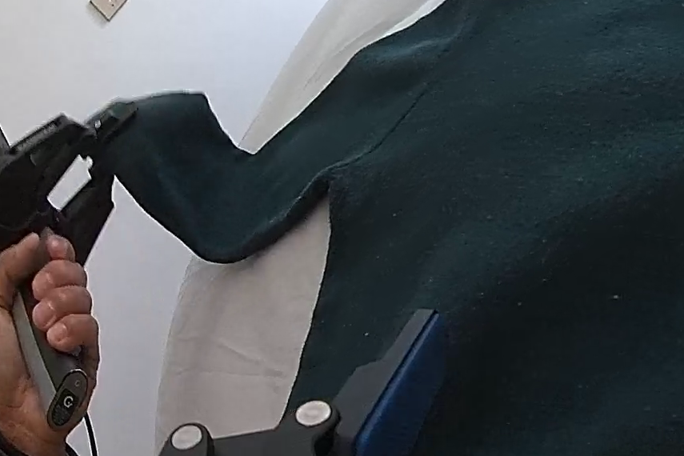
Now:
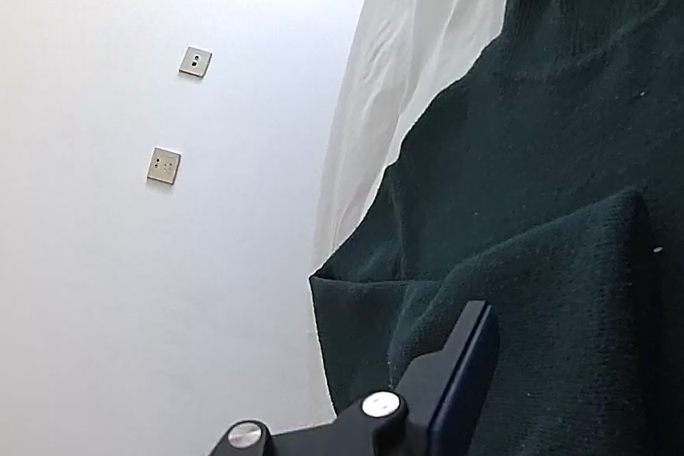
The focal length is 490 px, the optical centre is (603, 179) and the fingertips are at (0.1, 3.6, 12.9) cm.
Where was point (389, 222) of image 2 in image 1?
[450, 20]
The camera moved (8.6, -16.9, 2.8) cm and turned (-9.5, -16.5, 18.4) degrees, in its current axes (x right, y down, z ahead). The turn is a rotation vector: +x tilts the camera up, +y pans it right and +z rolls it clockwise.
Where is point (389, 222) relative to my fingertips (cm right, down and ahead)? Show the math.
Same point in image 1: (450, 20)
Lens distortion: significant, but it mostly cancels in the depth
With the camera's turn undone = (450, 20) rotated by (9.5, 16.5, -18.4) degrees = (535, -26)
Parallax in y = -26 - 222 = -248 px
Pixels from centre = -26 - 179 = -205 px
Depth = (focal length * move down - pixels from centre * move ahead) / parallax = (490 * (-16.9) - (-205) * 2.8) / (-248) = (-8281 - (-574)) / (-248) = -7707 / (-248) = 31.1 cm
Right of the camera ≈ -14.6 cm
Down from the camera ≈ 2.9 cm
From the fingertips = (right, down, depth) - fingertips = (-14.6, 2.9, 31.1) - (0.1, 3.6, 12.9) = (-14.7, -0.7, 18.2) cm
Between the fingers? no
